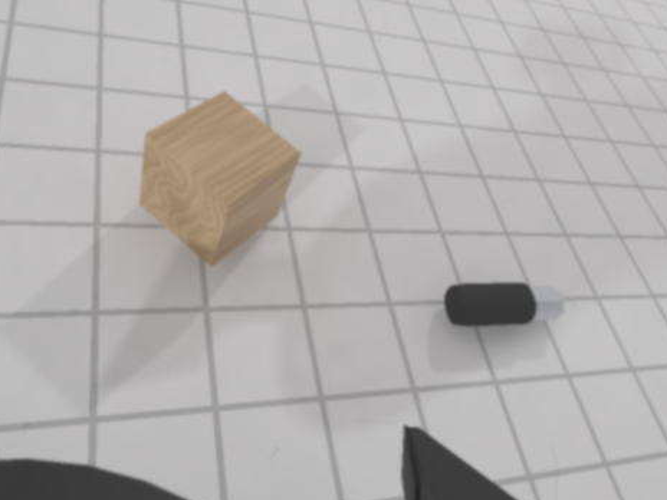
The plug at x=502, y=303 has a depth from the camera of 8.4 inches.
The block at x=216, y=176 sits 7.1 inches from the camera.
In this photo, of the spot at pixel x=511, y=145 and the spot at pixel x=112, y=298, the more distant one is the spot at pixel x=511, y=145.
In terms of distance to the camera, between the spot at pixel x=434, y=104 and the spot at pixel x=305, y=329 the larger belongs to the spot at pixel x=434, y=104.
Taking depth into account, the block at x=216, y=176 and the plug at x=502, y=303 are 4.3 inches apart.
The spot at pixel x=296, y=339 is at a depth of 7.7 inches.
